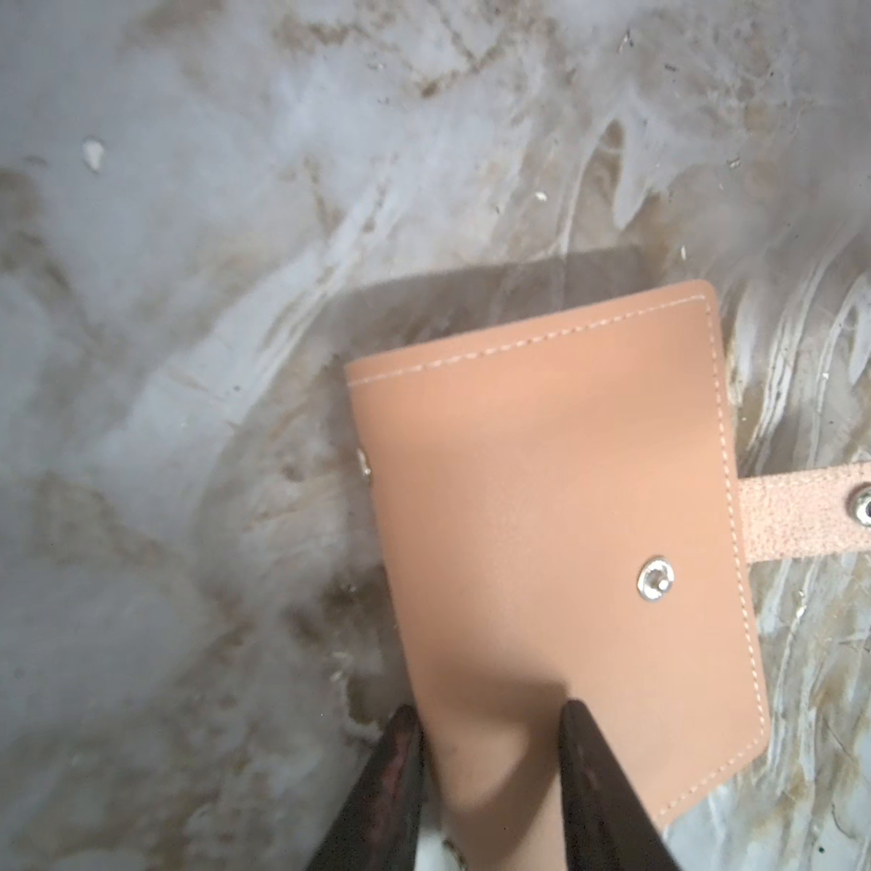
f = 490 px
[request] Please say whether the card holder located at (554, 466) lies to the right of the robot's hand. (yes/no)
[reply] Yes.
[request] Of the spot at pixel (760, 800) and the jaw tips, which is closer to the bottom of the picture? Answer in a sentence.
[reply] The spot at pixel (760, 800) is closer to the bottom edge than the jaw tips.
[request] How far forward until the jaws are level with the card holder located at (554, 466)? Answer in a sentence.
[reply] The forward offset of the card holder located at (554, 466) from the gripper's fingertips along the tool axis is 13 mm.
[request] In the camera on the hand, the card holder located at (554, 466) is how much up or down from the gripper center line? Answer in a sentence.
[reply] According to the wrist camera, the card holder located at (554, 466) sits relative to the claw's center line at 47 mm up.
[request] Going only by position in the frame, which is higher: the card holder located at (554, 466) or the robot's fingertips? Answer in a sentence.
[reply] In the frame, the card holder located at (554, 466) appears higher than the robot's fingertips.
